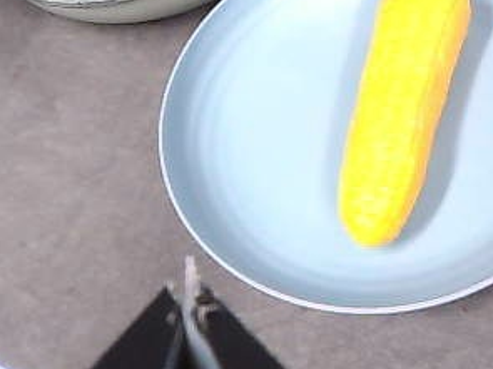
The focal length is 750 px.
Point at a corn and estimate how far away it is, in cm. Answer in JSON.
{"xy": [401, 104], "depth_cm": 31.6}
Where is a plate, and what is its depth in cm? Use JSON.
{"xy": [258, 127], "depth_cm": 37.8}
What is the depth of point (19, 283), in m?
0.392
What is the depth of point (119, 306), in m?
0.365
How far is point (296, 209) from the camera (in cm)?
35.0
